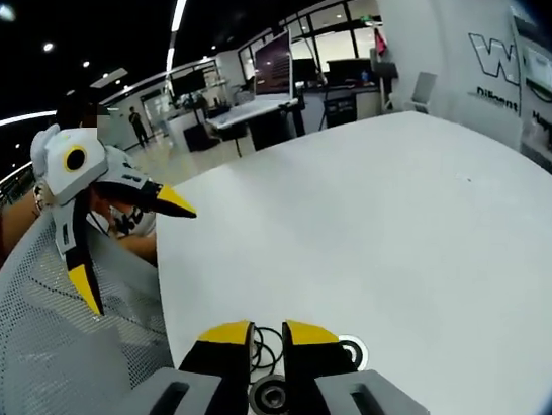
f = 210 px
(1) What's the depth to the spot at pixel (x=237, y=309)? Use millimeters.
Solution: Its depth is about 213 millimeters.
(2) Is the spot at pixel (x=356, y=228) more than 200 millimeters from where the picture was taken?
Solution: yes
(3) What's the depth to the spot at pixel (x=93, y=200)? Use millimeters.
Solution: Its depth is about 200 millimeters.
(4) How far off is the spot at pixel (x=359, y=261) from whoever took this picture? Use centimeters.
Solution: Looks like 23.6 centimeters.
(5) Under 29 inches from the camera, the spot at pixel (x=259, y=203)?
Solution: yes
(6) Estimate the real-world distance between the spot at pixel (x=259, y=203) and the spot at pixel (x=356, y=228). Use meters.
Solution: Around 0.170 meters.
